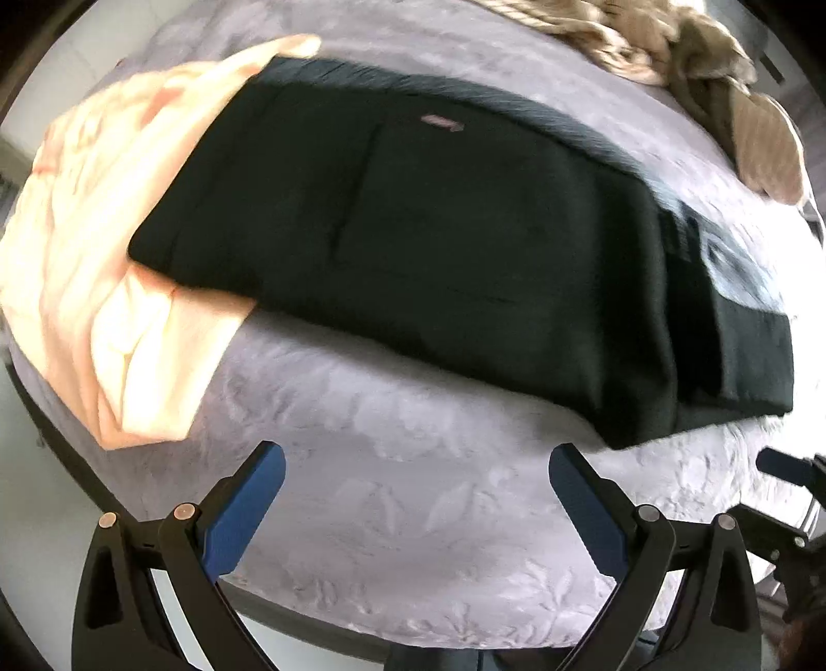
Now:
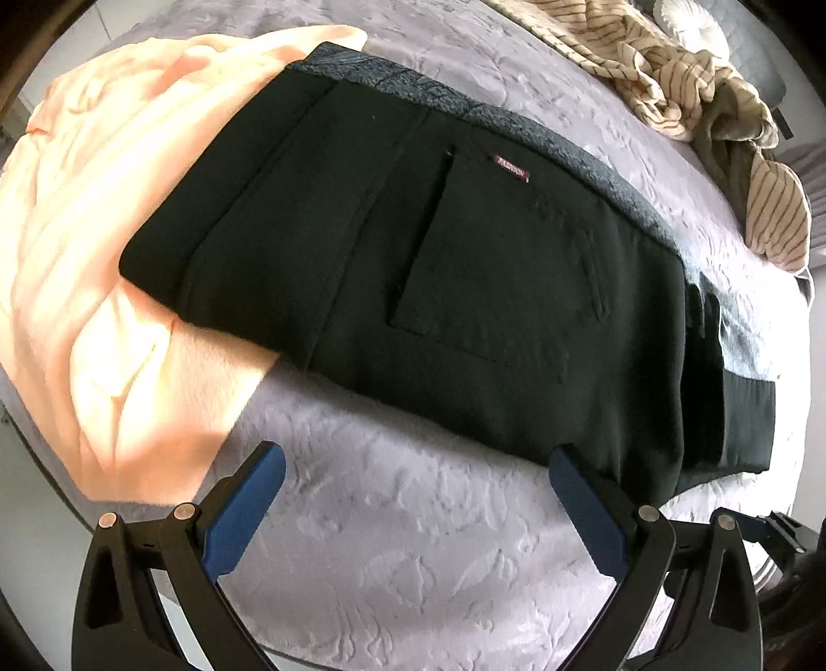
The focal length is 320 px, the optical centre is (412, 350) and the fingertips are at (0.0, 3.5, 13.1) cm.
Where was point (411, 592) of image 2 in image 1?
[384, 526]
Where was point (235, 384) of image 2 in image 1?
[219, 331]
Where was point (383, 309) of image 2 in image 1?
[327, 254]
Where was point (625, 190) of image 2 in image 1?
[568, 124]
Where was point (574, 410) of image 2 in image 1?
[532, 331]
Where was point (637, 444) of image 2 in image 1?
[617, 370]
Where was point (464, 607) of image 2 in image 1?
[442, 549]
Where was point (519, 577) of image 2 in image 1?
[501, 517]
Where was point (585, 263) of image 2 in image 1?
[529, 194]
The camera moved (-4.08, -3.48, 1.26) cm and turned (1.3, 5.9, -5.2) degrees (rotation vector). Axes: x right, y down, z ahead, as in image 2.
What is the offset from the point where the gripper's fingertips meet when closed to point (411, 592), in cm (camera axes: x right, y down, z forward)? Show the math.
In image 1: (384, 526)
Lens distortion: too large to triangulate
Estimated depth ≈ 14.0 cm
Right of the camera ≈ -0.1 cm
Down from the camera ≈ 13.4 cm
From the fingertips = (right, down, depth) - fingertips = (-0.1, 13.4, 14.0) - (0.0, 3.5, 13.1) = (-0.1, 9.9, 0.9) cm
Between the fingers? no
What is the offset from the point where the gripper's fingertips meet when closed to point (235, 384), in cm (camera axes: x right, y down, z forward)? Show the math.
In image 1: (219, 331)
Lens distortion: too large to triangulate
Estimated depth ≈ 13.4 cm
Right of the camera ≈ -8.4 cm
Down from the camera ≈ 1.6 cm
From the fingertips = (right, down, depth) - fingertips = (-8.4, 1.6, 13.4) - (0.0, 3.5, 13.1) = (-8.4, -1.9, 0.3) cm
Between the fingers? no
